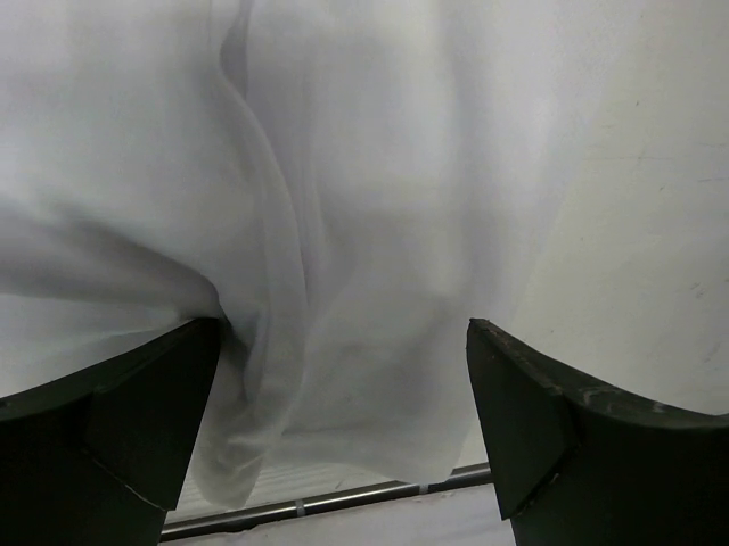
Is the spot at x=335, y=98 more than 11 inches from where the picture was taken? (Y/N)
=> N
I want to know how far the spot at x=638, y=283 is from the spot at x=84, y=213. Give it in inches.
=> 8.4 inches
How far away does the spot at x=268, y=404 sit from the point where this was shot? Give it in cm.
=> 16.4 centimetres
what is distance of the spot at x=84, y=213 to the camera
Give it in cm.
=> 11.9 centimetres
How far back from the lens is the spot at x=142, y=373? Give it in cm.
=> 9.9 centimetres
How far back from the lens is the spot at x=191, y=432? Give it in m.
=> 0.128 metres
